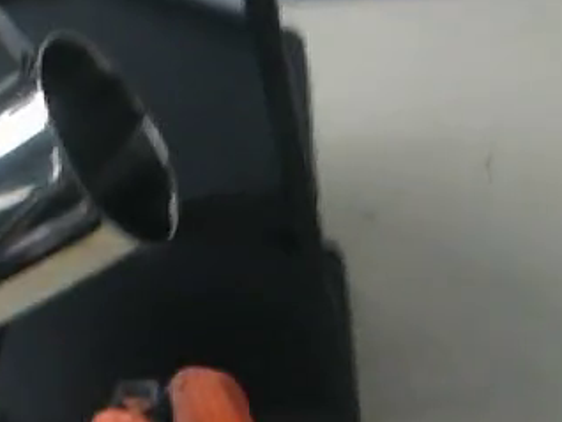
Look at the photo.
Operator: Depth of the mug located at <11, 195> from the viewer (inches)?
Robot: Around 12.5 in
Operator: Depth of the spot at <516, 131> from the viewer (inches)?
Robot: Around 24.0 in
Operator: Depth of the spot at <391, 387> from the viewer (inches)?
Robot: Around 19.6 in
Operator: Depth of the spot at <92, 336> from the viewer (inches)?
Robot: Around 21.2 in
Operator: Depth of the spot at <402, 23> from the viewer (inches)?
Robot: Around 28.4 in
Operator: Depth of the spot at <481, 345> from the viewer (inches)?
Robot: Around 19.9 in
